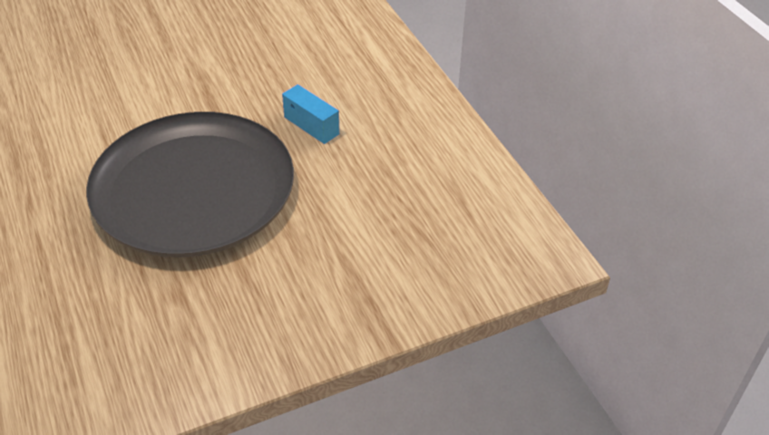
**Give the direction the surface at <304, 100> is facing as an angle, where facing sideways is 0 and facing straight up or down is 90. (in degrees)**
90

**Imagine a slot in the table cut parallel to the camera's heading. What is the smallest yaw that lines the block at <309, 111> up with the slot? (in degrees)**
47

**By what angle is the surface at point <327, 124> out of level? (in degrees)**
90

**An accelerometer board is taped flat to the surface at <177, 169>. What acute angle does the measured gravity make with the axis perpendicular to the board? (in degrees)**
0

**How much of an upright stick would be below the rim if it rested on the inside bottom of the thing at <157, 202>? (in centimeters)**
1.9

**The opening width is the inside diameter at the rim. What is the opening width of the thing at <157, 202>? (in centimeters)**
23.1

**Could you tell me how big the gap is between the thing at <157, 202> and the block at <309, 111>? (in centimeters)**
4.5

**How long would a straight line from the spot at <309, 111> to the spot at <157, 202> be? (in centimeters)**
21.2

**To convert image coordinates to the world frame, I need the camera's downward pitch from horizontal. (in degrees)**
46

